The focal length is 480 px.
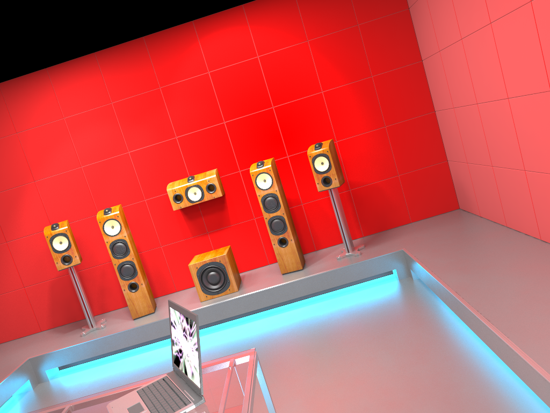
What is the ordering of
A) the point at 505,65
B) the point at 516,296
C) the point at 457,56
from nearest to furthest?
the point at 516,296 < the point at 505,65 < the point at 457,56

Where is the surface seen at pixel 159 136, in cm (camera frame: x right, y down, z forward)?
(-114, -69, 470)

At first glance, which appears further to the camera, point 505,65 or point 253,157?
point 253,157

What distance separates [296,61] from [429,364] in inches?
120

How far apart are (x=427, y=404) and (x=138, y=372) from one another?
7.85 ft

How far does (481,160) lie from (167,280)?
318cm

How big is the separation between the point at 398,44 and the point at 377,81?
40 centimetres

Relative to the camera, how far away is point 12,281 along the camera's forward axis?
4926 millimetres

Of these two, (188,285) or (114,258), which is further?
(188,285)

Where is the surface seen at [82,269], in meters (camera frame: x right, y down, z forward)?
(-1.98, 0.64, 4.90)

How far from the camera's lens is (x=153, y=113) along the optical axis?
4.67 m

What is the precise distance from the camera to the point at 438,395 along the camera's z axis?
2372 mm

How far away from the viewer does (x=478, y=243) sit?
11.8 feet

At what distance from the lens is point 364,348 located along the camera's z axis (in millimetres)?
3071

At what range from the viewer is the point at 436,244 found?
389 centimetres

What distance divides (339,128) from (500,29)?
1.89 meters

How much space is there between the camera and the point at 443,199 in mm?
4762

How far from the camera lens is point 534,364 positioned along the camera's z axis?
6.45 feet

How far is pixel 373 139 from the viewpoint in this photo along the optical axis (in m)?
4.68

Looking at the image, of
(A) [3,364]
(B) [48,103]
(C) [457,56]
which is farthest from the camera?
(B) [48,103]

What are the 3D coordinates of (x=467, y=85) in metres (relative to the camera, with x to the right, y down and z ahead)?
(1.51, -0.95, 3.73)

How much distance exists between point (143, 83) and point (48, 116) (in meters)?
0.99

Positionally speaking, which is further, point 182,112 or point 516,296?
point 182,112
